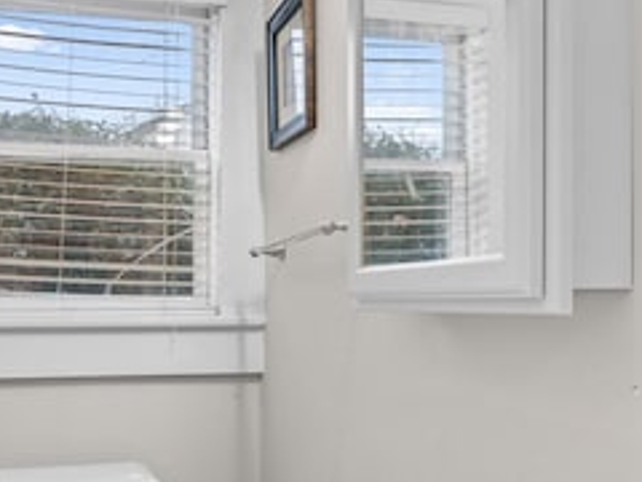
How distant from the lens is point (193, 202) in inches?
86.7

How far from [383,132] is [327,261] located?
0.46 metres

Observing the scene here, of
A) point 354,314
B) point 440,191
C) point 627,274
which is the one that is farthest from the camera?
point 354,314

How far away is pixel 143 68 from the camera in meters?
2.17

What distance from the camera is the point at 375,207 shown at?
1325 mm

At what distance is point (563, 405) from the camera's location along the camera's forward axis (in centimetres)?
98

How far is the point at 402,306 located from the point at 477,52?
346mm

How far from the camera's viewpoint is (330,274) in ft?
5.59

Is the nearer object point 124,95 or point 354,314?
point 354,314

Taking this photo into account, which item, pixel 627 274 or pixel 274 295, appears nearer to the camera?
pixel 627 274

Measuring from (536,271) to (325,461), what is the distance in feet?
3.11

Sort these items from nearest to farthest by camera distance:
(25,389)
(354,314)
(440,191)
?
(440,191), (354,314), (25,389)

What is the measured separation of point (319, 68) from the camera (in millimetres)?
1741

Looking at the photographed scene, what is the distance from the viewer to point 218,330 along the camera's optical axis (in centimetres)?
215

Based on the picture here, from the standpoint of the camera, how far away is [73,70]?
2117 mm

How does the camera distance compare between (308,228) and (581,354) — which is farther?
(308,228)

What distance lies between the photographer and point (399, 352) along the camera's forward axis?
138cm

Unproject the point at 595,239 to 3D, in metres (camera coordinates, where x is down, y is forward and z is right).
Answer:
(0.00, 0.87, 0.26)

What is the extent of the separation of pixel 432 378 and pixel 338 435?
436 mm

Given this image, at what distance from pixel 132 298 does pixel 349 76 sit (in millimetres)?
969

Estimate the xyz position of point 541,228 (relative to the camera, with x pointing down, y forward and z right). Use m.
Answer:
(-0.01, 0.89, 0.21)

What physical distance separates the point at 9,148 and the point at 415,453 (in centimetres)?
127

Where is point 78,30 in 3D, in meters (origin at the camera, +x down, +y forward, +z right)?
(-0.52, 2.13, -0.60)
